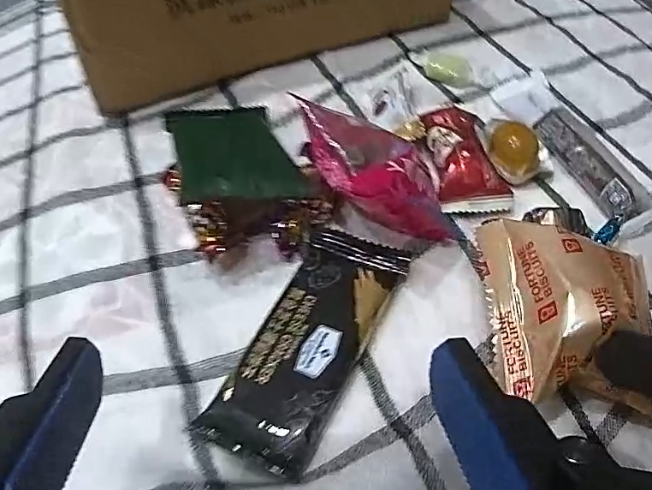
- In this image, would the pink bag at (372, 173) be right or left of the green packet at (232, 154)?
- Right.
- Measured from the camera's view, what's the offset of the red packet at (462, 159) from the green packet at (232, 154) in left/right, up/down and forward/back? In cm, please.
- 9.5 centimeters to the right, 0.1 centimeters down and 0.3 centimeters back.
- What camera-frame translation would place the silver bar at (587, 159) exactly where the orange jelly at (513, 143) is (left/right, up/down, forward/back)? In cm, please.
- 3.2 centimeters to the left, 0.8 centimeters up and 1.5 centimeters forward.
